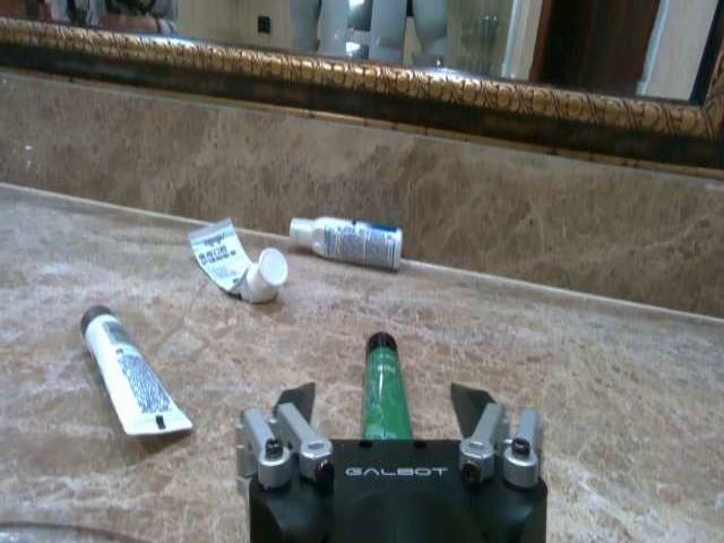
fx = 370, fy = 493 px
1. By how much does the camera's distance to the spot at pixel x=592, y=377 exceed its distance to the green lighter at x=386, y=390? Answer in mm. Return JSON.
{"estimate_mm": 82}
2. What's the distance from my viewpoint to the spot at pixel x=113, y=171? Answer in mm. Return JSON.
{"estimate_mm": 529}
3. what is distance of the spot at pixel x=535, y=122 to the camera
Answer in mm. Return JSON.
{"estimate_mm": 428}
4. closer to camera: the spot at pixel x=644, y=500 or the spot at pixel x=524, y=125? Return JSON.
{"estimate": "spot at pixel x=644, y=500"}
